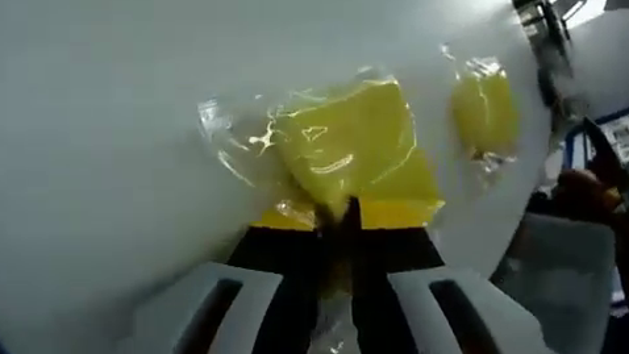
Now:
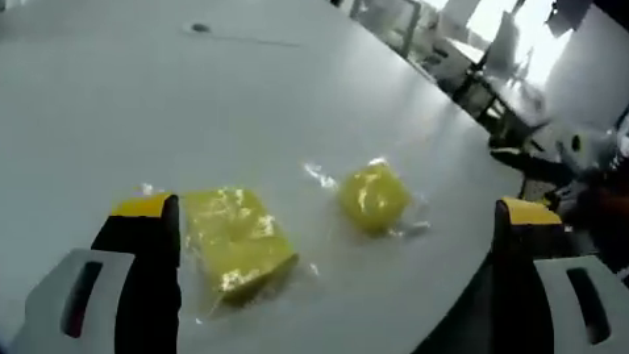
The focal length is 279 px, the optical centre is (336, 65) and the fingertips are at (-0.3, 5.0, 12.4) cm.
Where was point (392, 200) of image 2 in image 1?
[505, 120]
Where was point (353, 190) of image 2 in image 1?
[473, 92]
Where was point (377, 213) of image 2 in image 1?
[494, 130]
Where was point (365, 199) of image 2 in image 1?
[487, 109]
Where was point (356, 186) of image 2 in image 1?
[476, 88]
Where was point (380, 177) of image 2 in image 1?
[499, 87]
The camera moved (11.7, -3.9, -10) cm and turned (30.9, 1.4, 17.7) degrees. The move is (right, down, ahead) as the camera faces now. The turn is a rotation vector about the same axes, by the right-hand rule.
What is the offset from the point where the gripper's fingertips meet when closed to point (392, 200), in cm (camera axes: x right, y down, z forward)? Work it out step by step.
Same point in image 1: (505, 120)
Lens distortion: too large to triangulate
Estimated depth ~ 27.9 cm
Right of the camera ~ 6.3 cm
Down from the camera ~ 15.0 cm
Offset = (right, down, depth) - fingertips = (6.3, 15.0, 27.9) - (-0.3, 5.0, 12.4) = (6.6, 10.0, 15.5) cm
Between the fingers? no
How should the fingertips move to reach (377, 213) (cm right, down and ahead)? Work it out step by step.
Same point in image 1: (494, 130)
Lens distortion: too large to triangulate
Estimated depth ~ 26.7 cm
Right of the camera ~ 4.4 cm
Down from the camera ~ 15.9 cm
Offset = (right, down, depth) - fingertips = (4.4, 15.9, 26.7) - (-0.3, 5.0, 12.4) = (4.7, 10.9, 14.3) cm
Between the fingers? no
